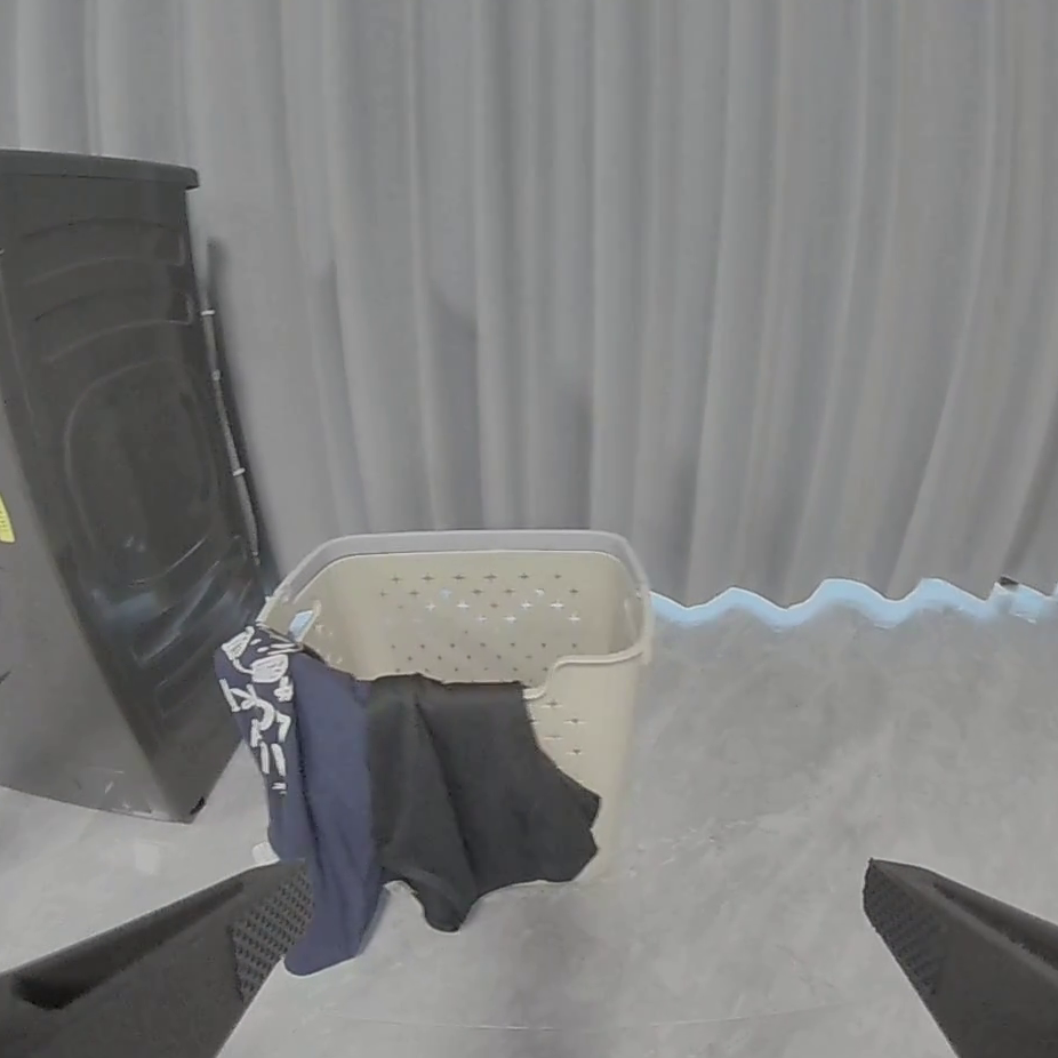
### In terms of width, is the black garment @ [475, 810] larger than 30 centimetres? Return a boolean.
false

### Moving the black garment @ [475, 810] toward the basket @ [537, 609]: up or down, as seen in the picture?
up

